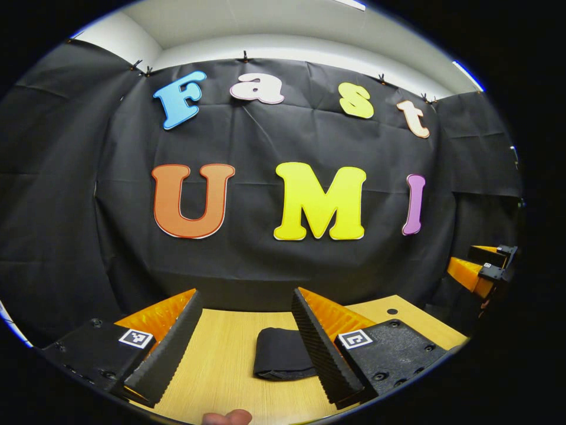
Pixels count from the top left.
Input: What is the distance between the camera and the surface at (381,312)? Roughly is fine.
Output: approx. 56 centimetres
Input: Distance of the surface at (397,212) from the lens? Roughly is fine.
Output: approx. 63 centimetres
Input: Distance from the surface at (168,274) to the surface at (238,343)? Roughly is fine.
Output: approx. 37 centimetres
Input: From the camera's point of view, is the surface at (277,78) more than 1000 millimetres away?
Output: no
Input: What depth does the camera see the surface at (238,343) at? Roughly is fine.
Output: approx. 40 centimetres
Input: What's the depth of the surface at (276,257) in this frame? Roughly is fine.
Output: approx. 61 centimetres
